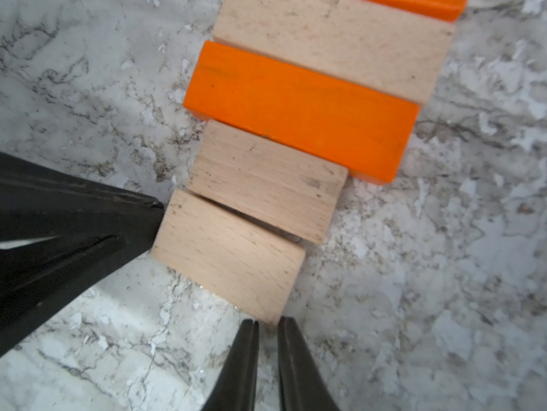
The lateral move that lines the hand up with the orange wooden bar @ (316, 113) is 2.1 centimetres right.
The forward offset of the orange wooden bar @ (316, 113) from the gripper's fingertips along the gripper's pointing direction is 3.1 centimetres.
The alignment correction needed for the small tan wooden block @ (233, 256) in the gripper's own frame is 1.1 centimetres left and 2.9 centimetres up.
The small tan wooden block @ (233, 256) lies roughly 3.3 centimetres from the fingertips.
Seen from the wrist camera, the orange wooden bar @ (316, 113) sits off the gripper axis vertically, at 7.6 centimetres up.
